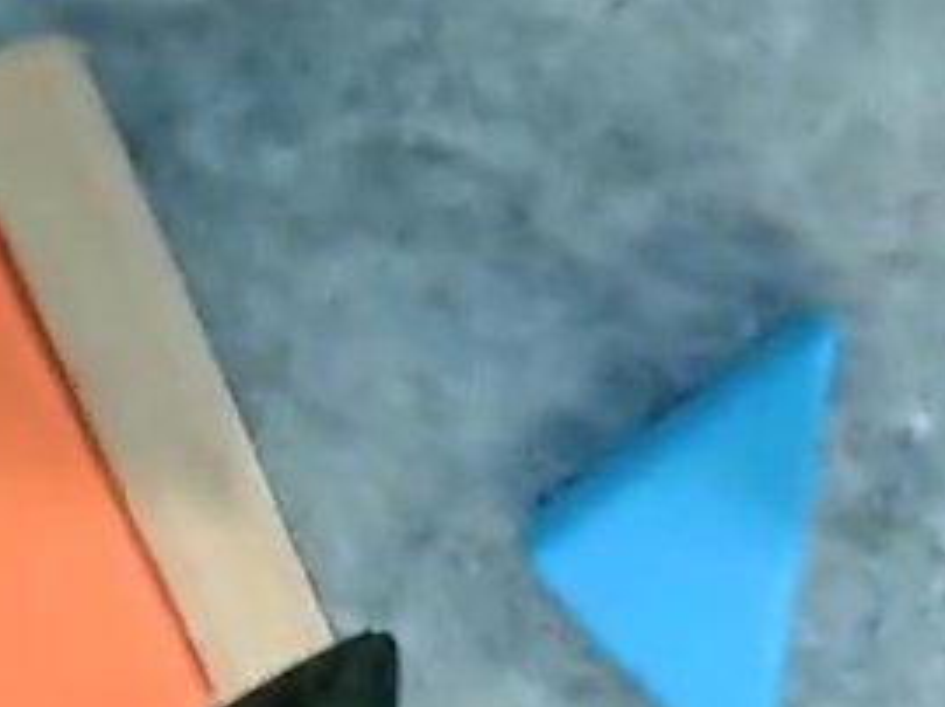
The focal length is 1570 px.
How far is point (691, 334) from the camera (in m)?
0.139
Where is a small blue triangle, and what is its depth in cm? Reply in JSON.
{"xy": [670, 547], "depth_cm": 13.9}
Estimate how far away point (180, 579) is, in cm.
14.1
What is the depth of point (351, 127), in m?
0.134
